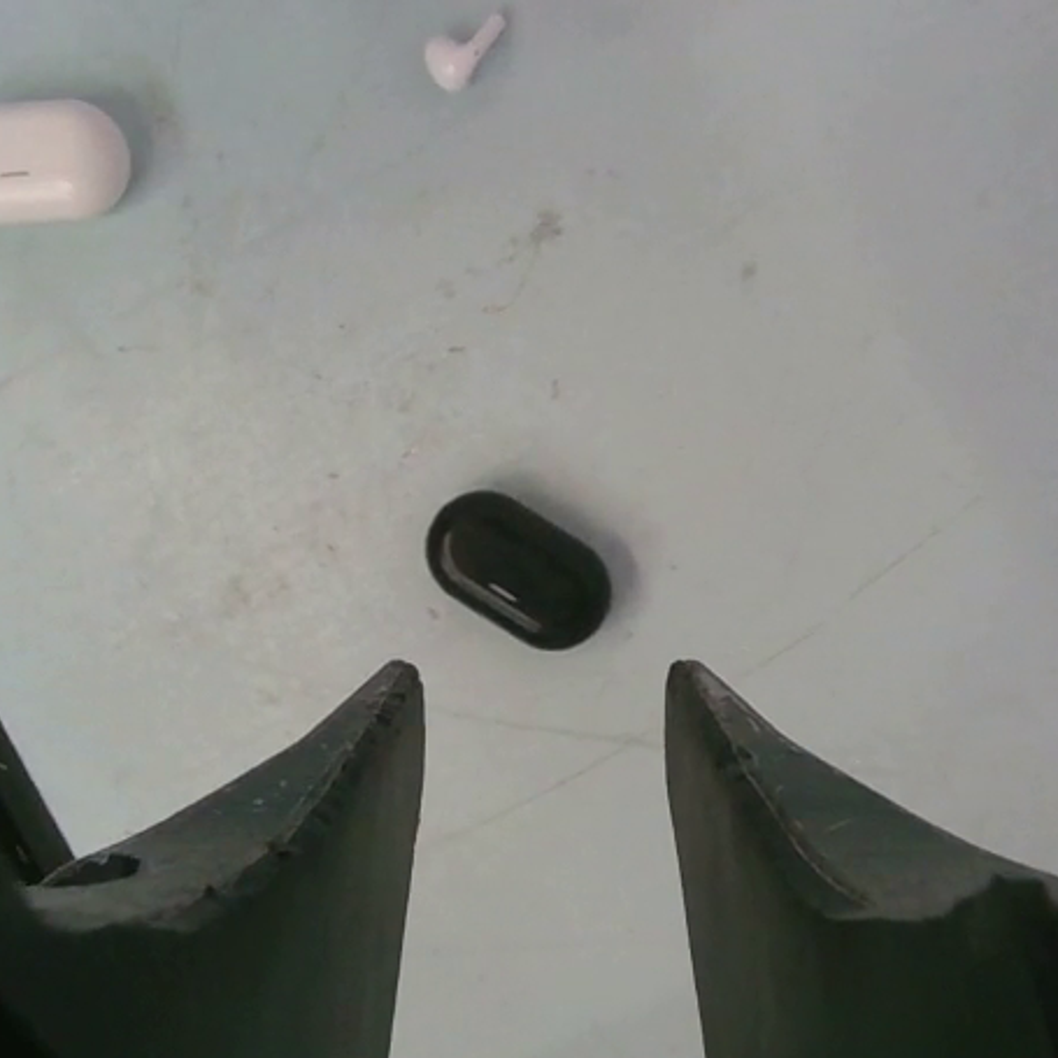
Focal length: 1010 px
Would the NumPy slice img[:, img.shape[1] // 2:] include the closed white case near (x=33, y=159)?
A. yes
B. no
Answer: B
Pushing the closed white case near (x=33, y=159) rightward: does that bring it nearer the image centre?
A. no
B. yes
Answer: B
